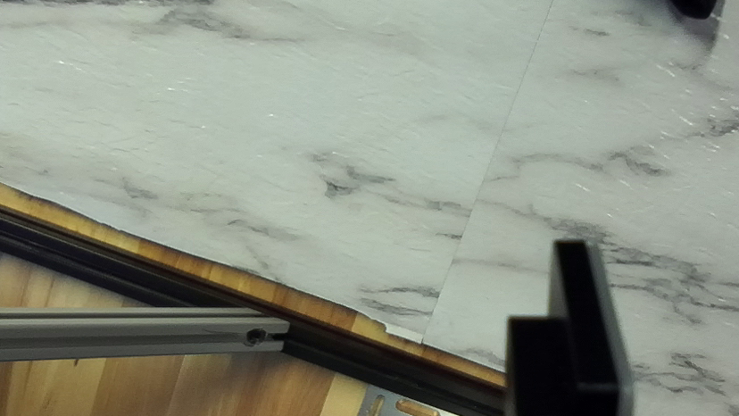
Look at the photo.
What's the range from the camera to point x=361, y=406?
About 0.586m
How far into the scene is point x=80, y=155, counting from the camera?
About 0.565m
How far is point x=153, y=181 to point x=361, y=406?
About 0.185m
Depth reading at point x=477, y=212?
About 0.541m
